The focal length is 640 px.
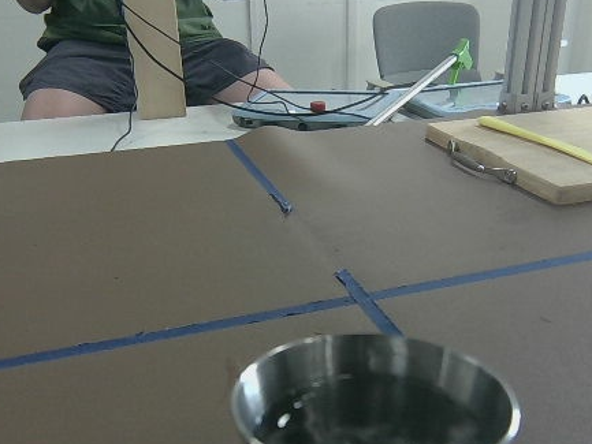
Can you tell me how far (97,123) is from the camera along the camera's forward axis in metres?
1.282

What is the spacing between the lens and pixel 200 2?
1.703 m

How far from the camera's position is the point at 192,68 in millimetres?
1610

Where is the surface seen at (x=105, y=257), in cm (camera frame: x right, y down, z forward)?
(-13.5, 2.6, 45.6)

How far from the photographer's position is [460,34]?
248.5cm

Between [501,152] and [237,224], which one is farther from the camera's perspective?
[501,152]

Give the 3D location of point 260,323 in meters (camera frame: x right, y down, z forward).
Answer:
(-0.021, 0.059, 0.369)

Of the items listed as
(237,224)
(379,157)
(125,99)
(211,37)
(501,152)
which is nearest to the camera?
(237,224)

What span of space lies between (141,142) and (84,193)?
576mm

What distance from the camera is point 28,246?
477mm

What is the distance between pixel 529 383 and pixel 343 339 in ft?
0.451

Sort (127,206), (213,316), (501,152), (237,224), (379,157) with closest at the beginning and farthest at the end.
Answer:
(213,316) < (237,224) < (127,206) < (501,152) < (379,157)

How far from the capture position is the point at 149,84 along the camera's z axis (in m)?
1.279

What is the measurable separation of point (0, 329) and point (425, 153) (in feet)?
1.499

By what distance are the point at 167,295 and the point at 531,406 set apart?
224mm

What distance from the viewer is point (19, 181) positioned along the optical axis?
2.039ft

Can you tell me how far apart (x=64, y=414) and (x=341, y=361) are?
0.154 metres

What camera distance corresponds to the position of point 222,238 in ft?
1.588

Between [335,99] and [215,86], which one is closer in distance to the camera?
[335,99]

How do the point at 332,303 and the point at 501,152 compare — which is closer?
the point at 332,303

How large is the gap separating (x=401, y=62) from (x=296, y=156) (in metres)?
1.880

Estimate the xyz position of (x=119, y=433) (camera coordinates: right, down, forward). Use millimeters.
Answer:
(-79, 95, 283)

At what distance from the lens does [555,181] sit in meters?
0.533
